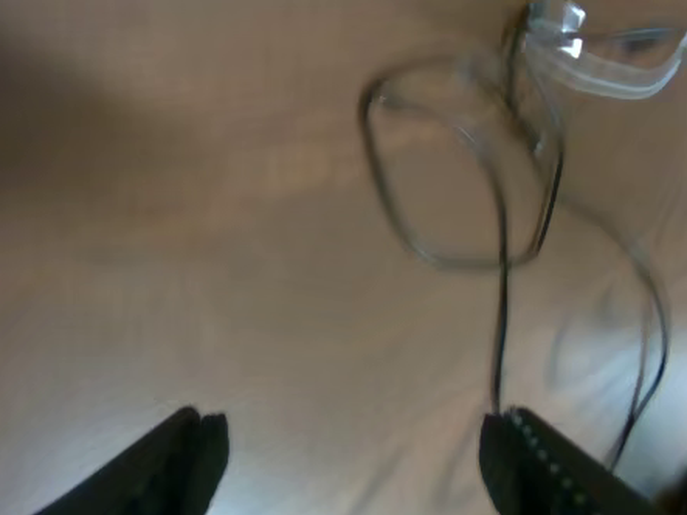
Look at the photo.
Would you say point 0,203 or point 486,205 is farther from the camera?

Point 486,205

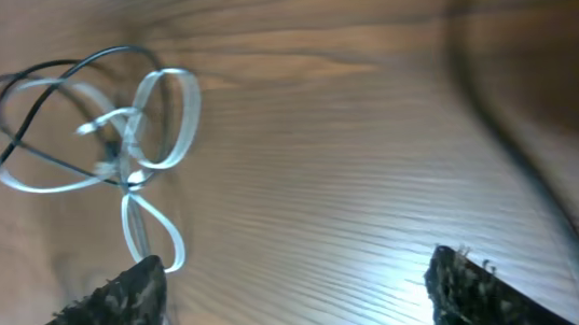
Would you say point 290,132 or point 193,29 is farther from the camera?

Point 193,29

